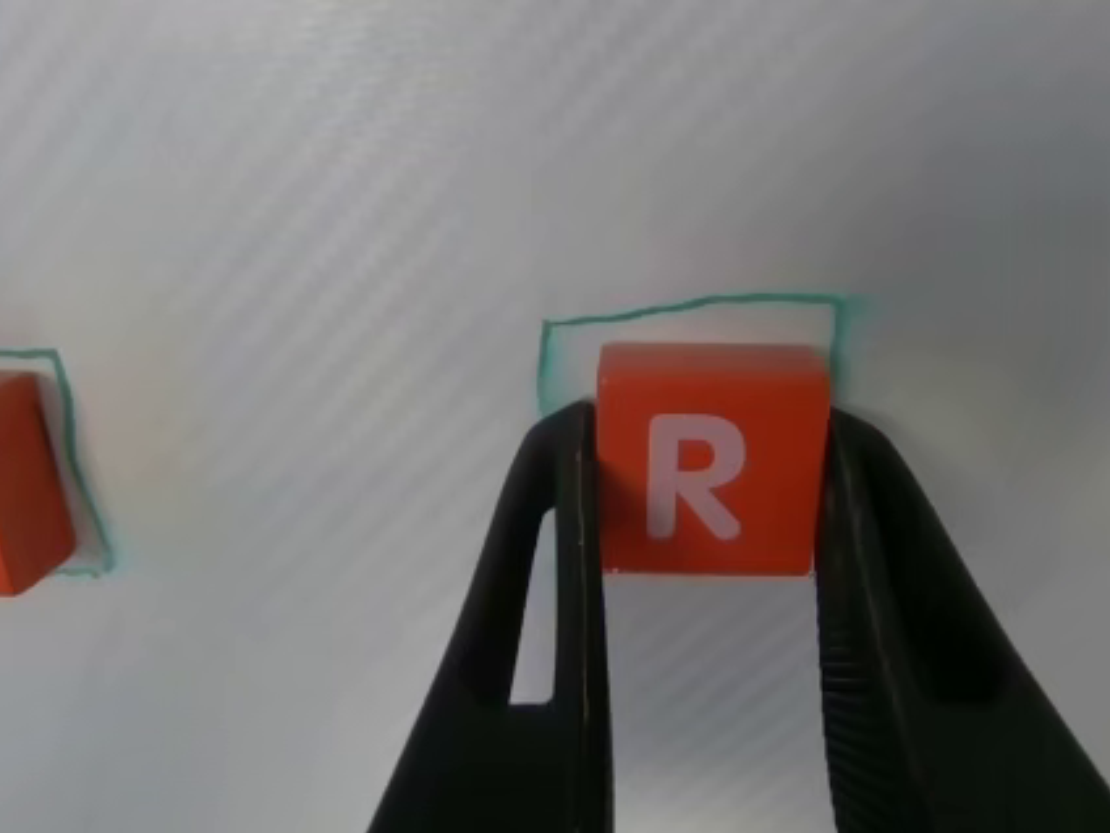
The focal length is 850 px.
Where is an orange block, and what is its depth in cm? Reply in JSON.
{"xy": [708, 407], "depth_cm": 10.7}
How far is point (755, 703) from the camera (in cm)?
14.1
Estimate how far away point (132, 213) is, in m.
0.11
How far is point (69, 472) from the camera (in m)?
0.13
